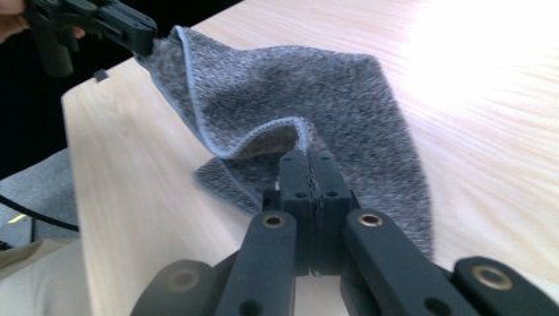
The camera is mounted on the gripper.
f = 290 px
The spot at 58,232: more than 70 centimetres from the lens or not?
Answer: yes
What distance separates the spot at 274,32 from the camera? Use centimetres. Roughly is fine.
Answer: 45
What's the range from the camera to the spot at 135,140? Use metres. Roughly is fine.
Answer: 0.34
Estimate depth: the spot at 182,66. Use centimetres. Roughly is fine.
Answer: 20
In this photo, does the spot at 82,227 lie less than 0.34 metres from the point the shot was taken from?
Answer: yes
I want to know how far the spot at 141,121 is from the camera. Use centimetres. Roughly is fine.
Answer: 37
